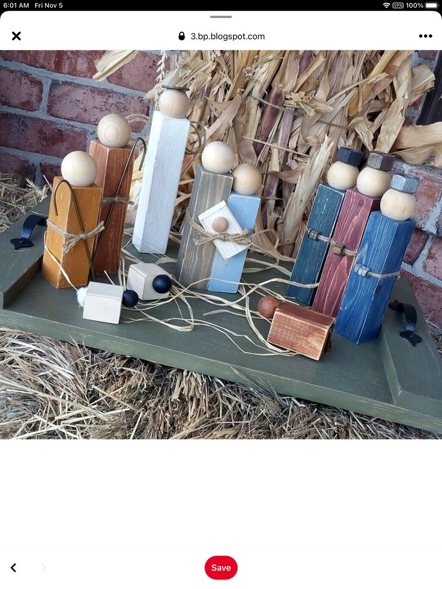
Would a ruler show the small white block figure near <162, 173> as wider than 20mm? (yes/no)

Yes.

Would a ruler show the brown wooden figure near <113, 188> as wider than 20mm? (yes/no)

Yes.

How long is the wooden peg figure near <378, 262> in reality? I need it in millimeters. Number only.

189

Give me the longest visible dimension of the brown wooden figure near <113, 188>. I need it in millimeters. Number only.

175

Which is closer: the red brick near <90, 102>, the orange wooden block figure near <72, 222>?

orange wooden block figure

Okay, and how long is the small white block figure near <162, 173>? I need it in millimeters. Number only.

194

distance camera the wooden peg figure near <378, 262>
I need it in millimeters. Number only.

968

